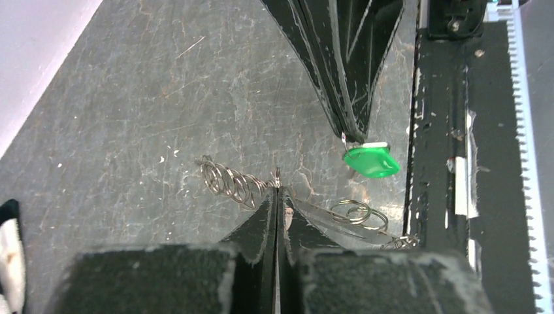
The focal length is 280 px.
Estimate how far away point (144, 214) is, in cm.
40.3
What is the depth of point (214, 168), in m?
0.401
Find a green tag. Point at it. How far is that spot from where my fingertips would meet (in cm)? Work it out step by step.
Where the fingertips would meet: pixel (277, 193), depth: about 14.9 cm
Green tag: pixel (368, 158), depth: about 14.0 cm
Forward = object depth - fingertip depth = 14.0 - 14.9 = -0.9 cm
Right of the fingertips: about 4.5 cm
Down from the fingertips: about -1.8 cm
Straight-line distance = sqrt(forward^2 + right^2 + down^2) = sqrt((-0.9)^2 + 4.5^2 + (-1.8)^2) = 4.9 cm
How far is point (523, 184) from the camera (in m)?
0.304
